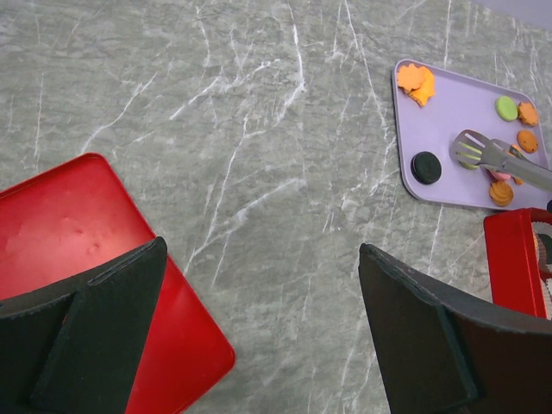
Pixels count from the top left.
<question>how wide the orange swirl cookie at pixel <501, 193> is?</question>
<answer>3.9 cm</answer>
<question>I'd like the distance from the camera to the orange swirl cookie at pixel <501, 193>.</question>
<answer>50.1 cm</answer>
